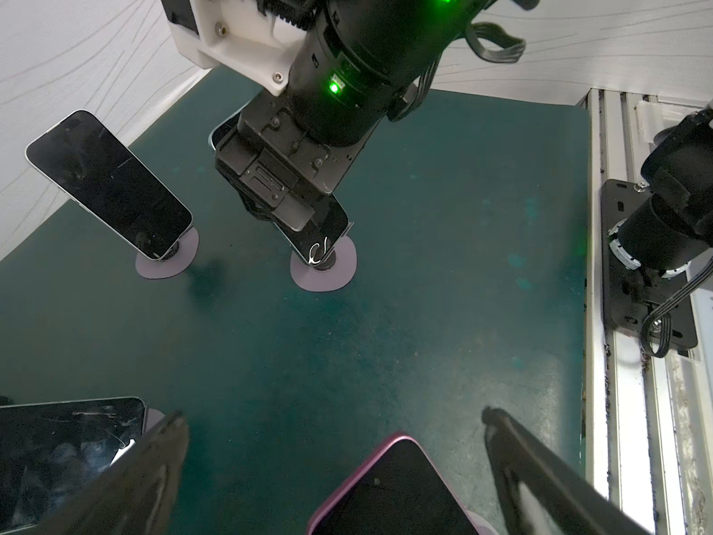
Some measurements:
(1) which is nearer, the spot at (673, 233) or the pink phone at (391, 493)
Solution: pink phone at (391, 493)
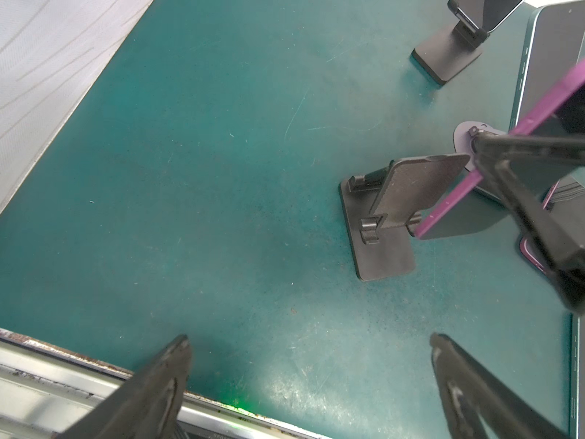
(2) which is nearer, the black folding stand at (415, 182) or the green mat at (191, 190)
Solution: black folding stand
